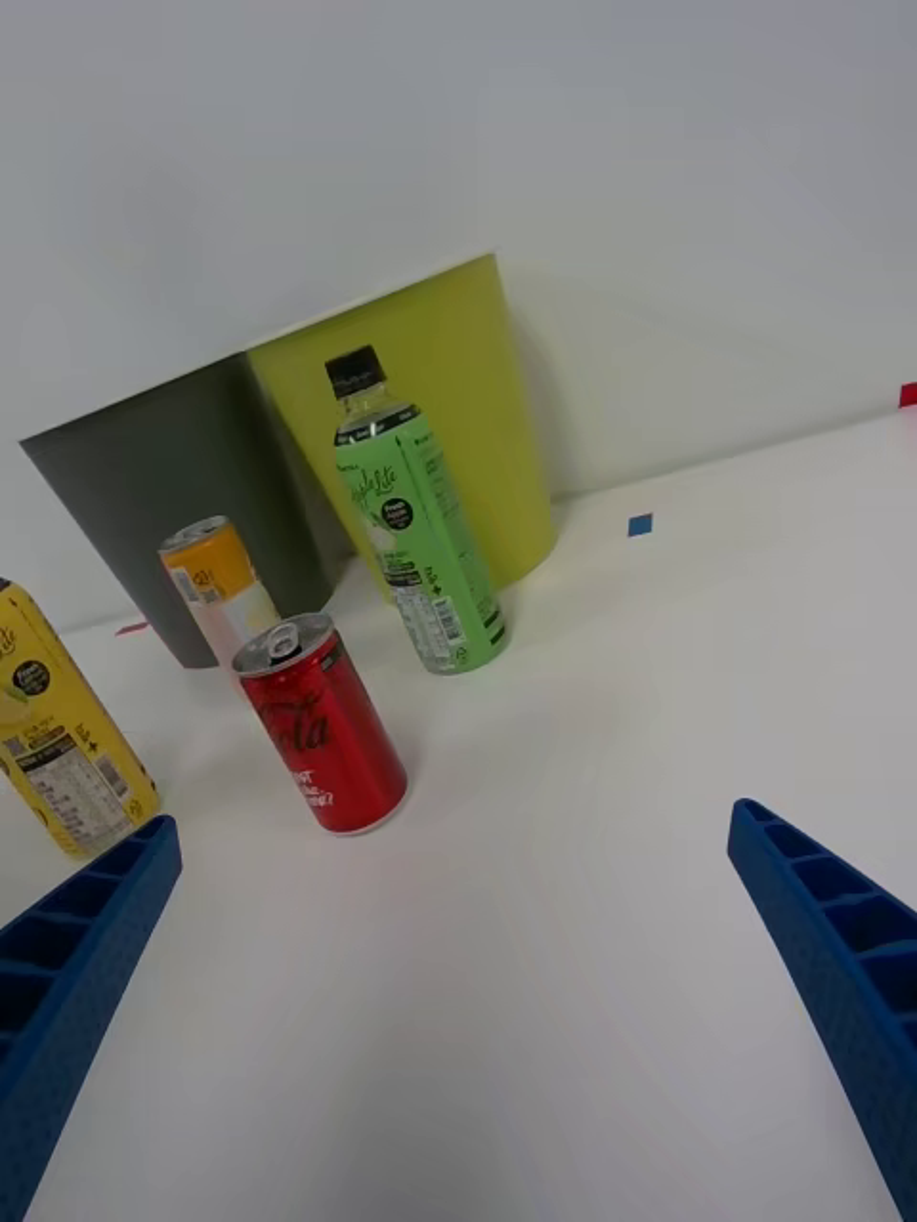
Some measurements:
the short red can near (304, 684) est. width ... 2 inches
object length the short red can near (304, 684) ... 4 inches
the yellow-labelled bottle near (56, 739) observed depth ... 16 inches
